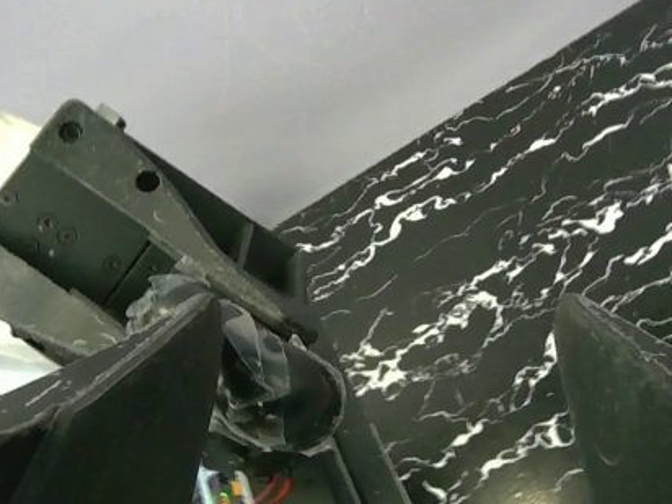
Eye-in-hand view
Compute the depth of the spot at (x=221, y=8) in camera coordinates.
Approximately 63.0 cm
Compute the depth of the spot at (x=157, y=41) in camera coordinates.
Approximately 63.3 cm
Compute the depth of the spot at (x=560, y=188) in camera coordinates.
Approximately 63.6 cm
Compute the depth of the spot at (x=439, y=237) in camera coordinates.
Approximately 66.5 cm
